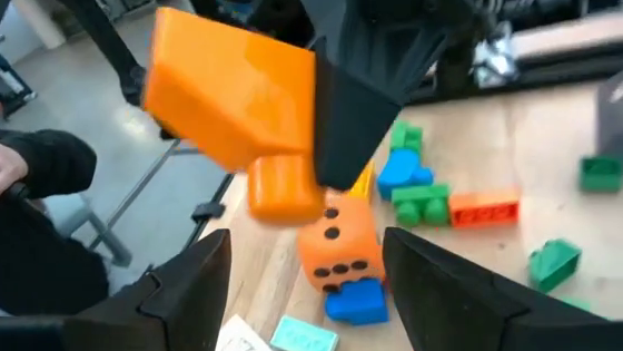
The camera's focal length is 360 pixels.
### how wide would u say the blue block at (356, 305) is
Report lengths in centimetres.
4

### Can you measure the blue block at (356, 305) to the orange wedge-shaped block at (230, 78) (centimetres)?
31

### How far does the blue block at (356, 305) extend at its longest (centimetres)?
6

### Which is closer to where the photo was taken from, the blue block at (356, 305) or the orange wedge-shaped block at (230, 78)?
orange wedge-shaped block

